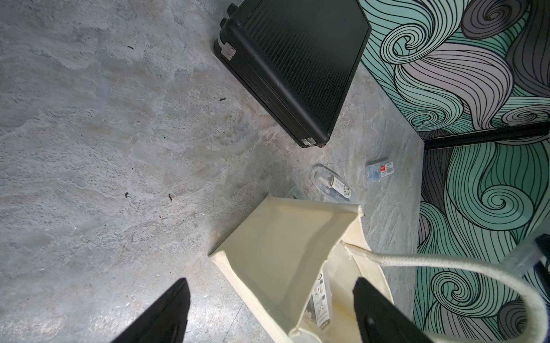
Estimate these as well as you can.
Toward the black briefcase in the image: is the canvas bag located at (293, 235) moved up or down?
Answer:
Up
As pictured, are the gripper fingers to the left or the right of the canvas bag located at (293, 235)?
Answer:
Left
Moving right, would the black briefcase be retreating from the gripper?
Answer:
Yep
